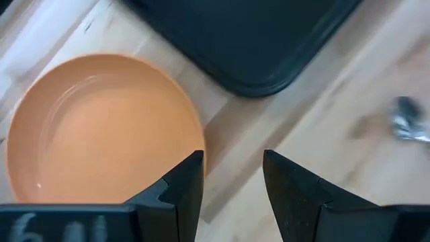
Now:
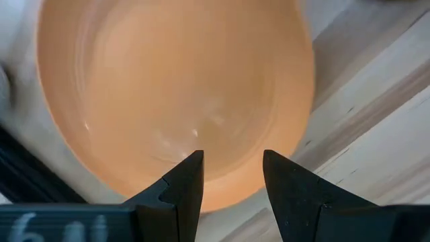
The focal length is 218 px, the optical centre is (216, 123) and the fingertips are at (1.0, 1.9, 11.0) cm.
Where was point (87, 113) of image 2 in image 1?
[42, 178]
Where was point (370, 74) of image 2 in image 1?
[243, 144]
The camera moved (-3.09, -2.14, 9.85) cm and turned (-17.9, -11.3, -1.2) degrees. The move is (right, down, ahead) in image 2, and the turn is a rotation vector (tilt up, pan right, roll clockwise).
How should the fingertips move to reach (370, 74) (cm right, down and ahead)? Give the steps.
Match in image 1: (243, 144)
Lens distortion: small
With the camera's turn undone = (243, 144) rotated by (17.9, 11.3, 1.2) degrees = (290, 75)
Shift in x = 290 - 370 = -80 px
Pixels from centre = 290 - 216 = 74 px
Depth = (focal length * move right - pixels from centre * move ahead) / shift = (218 * (-3.09) - 74 * 9.85) / (-80) = (-673.62 - 728.9) / (-80) = -1402.52 / (-80) = 17.5 cm
Right of the camera = (x - centre x) * depth / focal length = (370 - 216) * 17.5 / 218 = 12.4 cm
Down from the camera = (y - centre y) * depth / focal length = (74 - 123) * 17.5 / 218 = -3.9 cm
From the fingertips = (right, down, depth) - fingertips = (12.4, -3.9, 17.5) - (1.0, 1.9, 11.0) = (11.4, -5.8, 6.5) cm
If I closed now, would that point be between the fingertips? no
